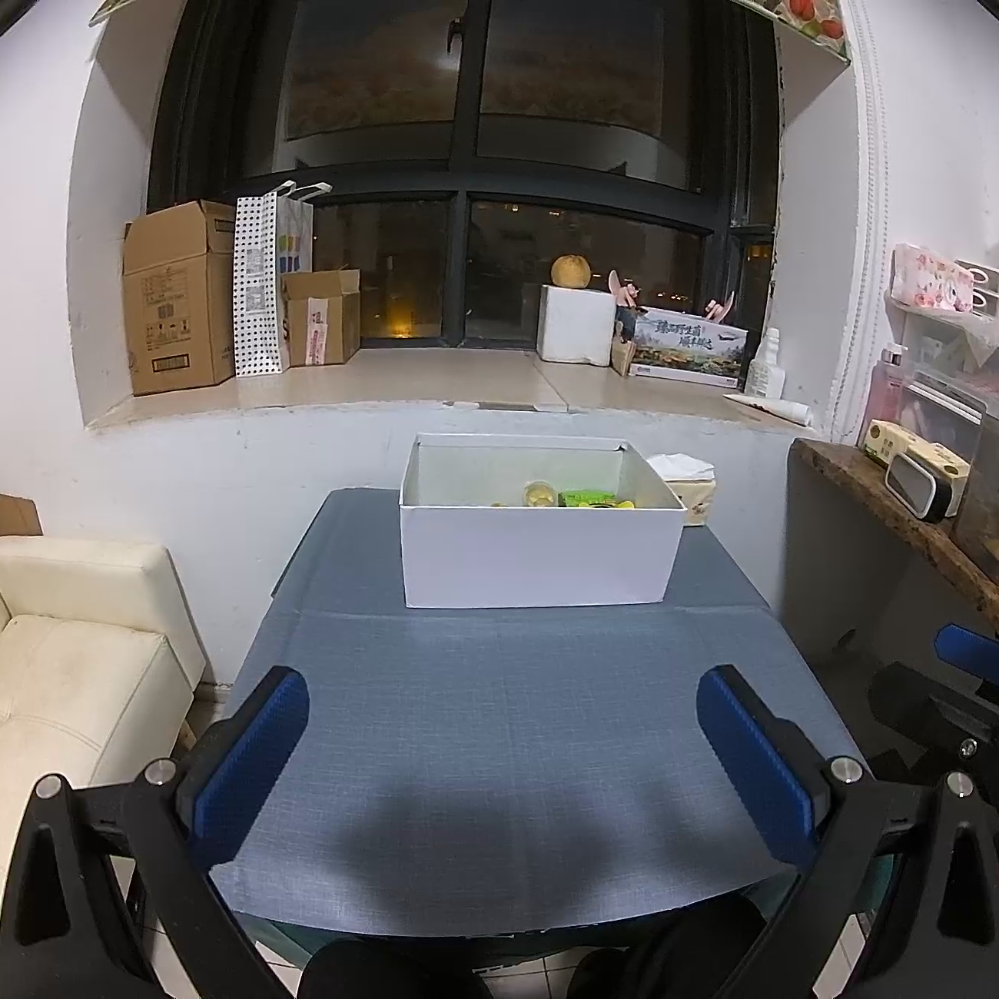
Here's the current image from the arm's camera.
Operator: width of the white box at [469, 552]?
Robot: Around 0.281 m.
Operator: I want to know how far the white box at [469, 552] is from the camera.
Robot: Around 0.454 m.
